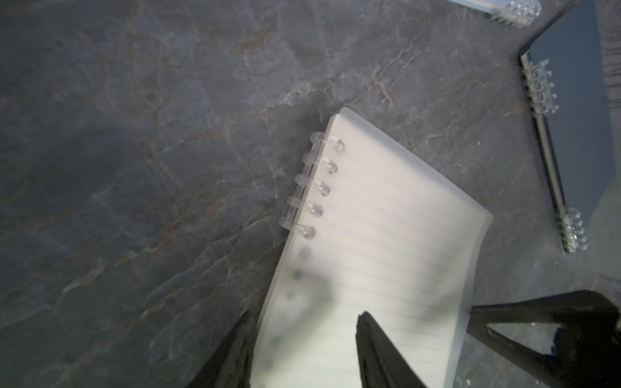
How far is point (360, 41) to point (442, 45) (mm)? 70 millimetres.
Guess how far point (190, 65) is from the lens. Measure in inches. 3 inches.
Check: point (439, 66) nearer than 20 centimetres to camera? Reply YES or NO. YES.
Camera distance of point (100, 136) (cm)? 7 centimetres.
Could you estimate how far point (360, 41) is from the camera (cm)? 12 centimetres.
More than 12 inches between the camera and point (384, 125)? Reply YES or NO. NO.
